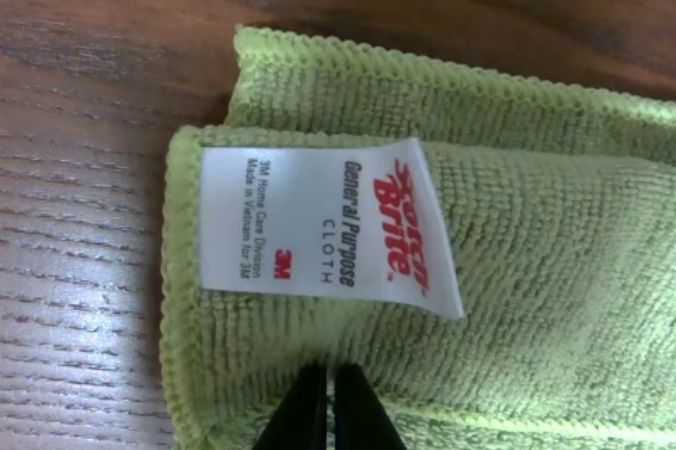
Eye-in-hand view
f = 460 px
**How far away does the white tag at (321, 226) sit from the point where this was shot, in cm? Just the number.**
8.0

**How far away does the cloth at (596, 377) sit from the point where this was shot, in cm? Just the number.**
9.8

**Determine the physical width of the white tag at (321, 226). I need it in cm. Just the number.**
2.6

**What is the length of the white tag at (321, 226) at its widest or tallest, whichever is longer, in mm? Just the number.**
44

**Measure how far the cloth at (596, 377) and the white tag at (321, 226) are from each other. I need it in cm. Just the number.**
7.1

